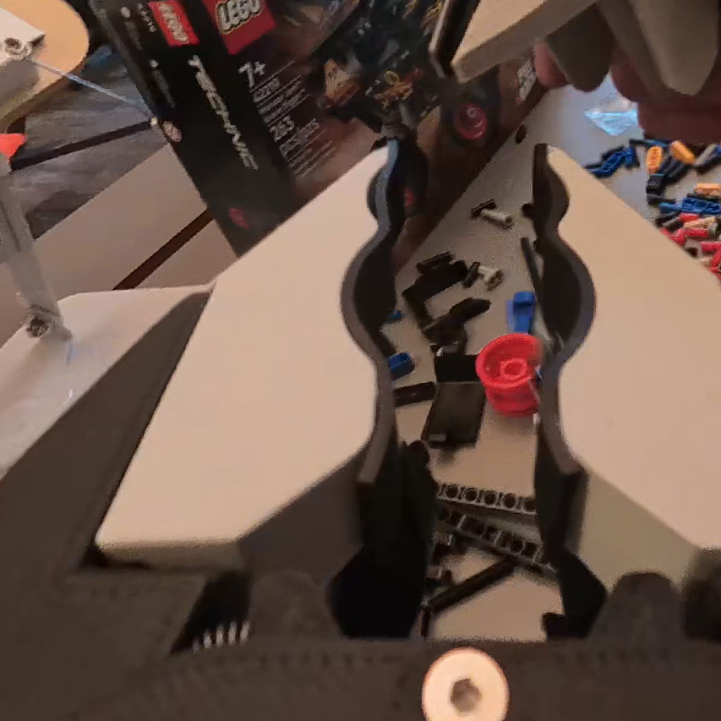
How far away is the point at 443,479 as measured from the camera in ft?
0.96

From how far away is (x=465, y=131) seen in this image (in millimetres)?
416

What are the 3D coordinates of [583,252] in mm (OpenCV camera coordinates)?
(33, -16, 96)

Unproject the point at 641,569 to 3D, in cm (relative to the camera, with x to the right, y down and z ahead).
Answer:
(2.8, 2.0, 6.8)

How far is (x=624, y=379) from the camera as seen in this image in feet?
0.26

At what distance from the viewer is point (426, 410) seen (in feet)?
1.05

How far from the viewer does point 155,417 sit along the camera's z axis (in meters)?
0.08

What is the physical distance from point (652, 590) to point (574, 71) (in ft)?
0.50

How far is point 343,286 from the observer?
0.315 feet

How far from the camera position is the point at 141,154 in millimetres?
2812

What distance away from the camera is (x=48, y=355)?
1.514 ft

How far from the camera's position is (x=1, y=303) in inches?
21.88

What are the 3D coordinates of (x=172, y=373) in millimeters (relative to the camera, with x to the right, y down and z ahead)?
(-22, 0, 87)
